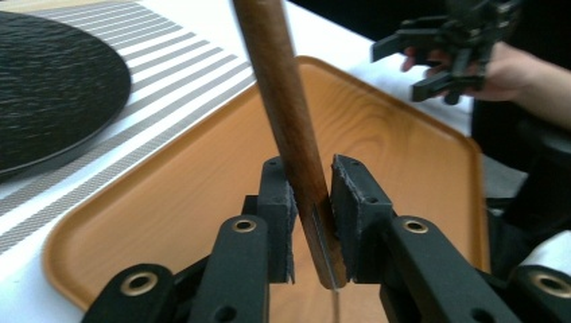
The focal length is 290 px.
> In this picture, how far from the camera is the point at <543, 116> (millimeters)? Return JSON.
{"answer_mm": 391}
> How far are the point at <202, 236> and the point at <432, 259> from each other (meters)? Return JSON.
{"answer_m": 0.168}
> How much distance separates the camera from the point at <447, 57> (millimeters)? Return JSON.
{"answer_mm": 361}
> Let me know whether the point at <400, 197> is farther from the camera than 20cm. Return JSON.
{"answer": true}
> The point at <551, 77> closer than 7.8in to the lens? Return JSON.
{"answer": false}
